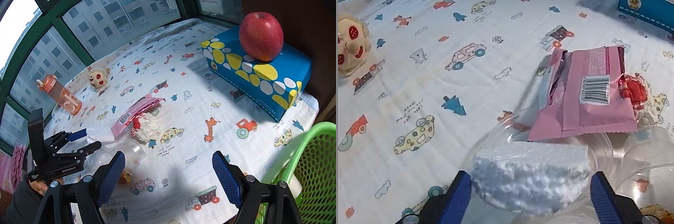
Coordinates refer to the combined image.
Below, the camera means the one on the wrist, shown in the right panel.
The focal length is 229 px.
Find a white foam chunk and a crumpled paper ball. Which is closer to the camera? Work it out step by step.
White foam chunk: pixel (533, 174), depth ~ 10.4 cm
Crumpled paper ball: pixel (639, 96), depth ~ 16.7 cm
Depths: 10.4 < 16.7
Closer: white foam chunk
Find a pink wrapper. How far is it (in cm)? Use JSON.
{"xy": [585, 104], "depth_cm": 16.1}
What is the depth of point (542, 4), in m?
0.324
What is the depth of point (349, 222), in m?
0.140
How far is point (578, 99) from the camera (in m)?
0.166
